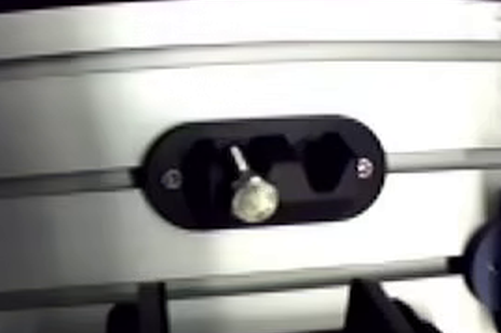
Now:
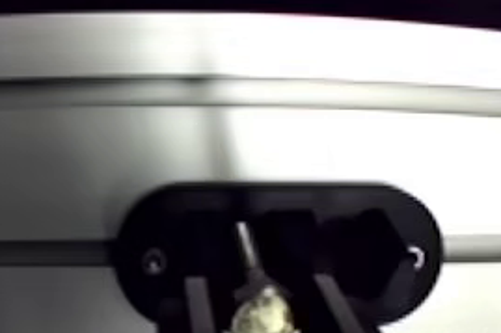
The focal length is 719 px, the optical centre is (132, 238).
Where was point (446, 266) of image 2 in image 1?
[390, 175]
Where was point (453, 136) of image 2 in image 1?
[387, 77]
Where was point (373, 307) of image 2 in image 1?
[337, 204]
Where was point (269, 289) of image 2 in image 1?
[255, 178]
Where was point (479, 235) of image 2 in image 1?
[417, 151]
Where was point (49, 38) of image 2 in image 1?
[84, 23]
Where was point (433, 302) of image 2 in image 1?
[381, 202]
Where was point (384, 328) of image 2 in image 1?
[347, 222]
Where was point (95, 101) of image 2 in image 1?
[120, 67]
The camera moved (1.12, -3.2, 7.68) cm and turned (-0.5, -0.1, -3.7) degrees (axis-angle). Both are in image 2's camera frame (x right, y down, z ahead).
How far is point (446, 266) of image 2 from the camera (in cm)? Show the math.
Same point in image 1: (390, 175)
Lens distortion: too large to triangulate
Depth ≈ 22.4 cm
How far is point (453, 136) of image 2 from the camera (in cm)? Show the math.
Same point in image 1: (387, 77)
Lens distortion: too large to triangulate
Depth ≈ 21.4 cm
